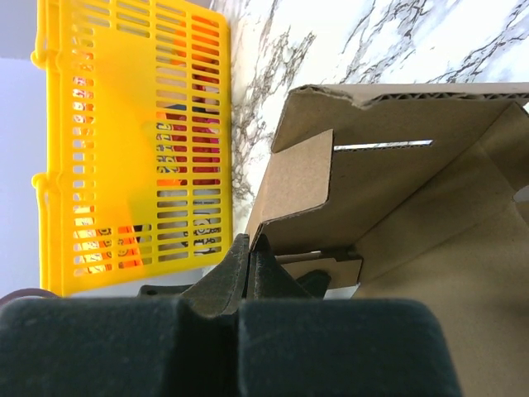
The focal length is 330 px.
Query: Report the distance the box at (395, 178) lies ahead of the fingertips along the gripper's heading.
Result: Looks like 2.3 cm.
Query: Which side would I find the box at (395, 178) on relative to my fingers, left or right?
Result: The answer is right.
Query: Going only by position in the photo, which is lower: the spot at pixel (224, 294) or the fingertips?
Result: In the photo, the spot at pixel (224, 294) appears lower than the fingertips.
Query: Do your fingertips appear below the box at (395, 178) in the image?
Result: Yes.
